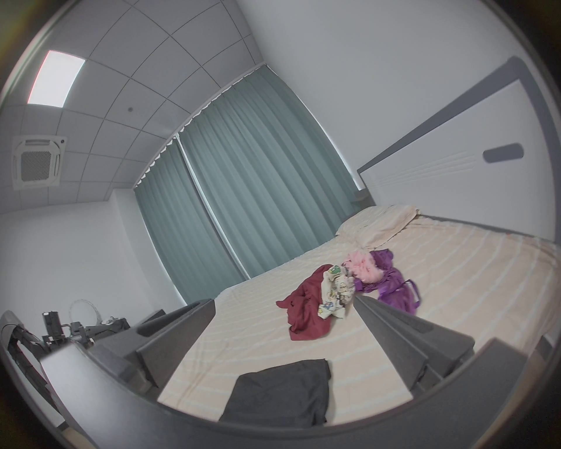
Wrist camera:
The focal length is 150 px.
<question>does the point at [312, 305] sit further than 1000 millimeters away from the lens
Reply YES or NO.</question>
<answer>NO</answer>
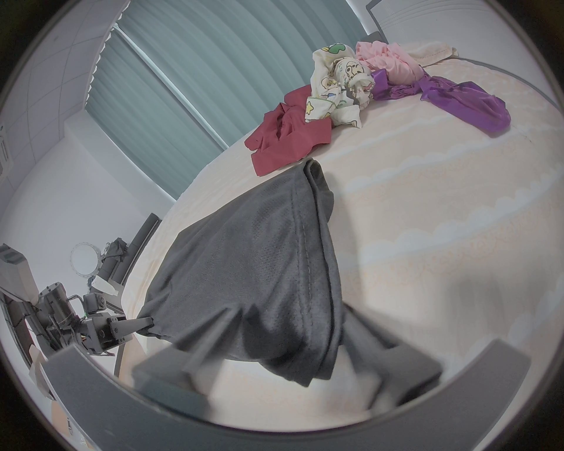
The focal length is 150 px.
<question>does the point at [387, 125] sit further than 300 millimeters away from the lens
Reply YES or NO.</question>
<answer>NO</answer>
